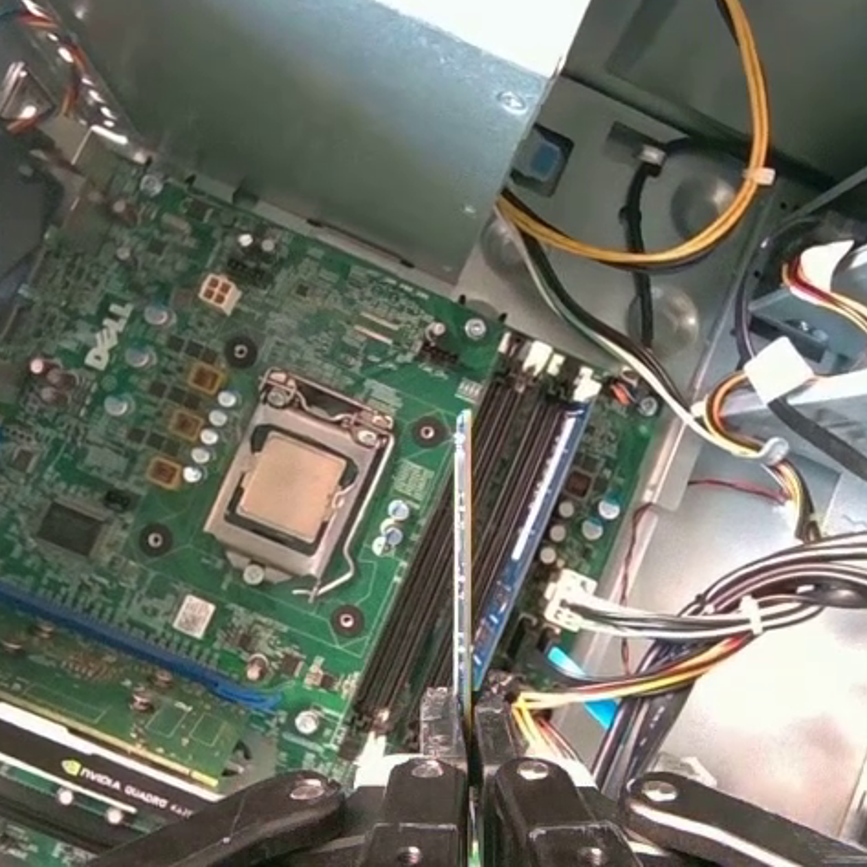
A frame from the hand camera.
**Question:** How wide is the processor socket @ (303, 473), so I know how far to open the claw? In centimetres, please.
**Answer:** 4.8 cm

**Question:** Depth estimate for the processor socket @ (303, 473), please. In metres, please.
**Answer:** 0.264 m

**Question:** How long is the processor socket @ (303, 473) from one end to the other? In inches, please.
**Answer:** 2.7 in

